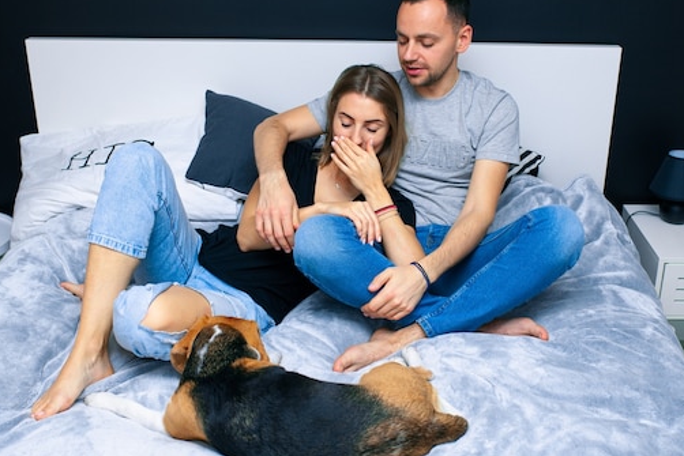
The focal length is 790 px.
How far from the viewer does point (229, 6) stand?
2.71 metres

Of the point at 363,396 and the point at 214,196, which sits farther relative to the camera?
the point at 214,196

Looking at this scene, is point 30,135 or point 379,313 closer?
point 379,313

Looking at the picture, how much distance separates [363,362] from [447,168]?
0.70 metres

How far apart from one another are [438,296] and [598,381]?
523 millimetres

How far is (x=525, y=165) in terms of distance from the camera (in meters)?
2.59

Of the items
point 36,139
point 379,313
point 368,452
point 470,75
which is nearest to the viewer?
point 368,452

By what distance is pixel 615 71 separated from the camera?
264cm

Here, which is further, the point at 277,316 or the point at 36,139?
the point at 36,139

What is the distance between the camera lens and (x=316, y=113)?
2.31 meters

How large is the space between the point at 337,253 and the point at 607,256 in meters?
0.81

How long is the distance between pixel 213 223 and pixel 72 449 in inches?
43.3

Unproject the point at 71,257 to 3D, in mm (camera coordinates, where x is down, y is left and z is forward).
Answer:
(82, 743, 2197)

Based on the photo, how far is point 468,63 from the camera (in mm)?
2657

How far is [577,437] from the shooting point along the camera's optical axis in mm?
1447

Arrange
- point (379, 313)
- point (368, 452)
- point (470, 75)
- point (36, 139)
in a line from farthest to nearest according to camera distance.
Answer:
point (36, 139), point (470, 75), point (379, 313), point (368, 452)

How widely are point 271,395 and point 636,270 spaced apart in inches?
46.6

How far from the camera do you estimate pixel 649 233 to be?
2.55 meters

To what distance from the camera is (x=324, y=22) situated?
2.70m

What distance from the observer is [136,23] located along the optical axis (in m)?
2.76

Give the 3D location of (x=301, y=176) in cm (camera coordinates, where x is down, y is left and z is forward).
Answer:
(-14, 11, 216)

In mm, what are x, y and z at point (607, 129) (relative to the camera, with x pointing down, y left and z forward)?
(-337, -909, 2706)

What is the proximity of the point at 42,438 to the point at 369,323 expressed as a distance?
33.9 inches
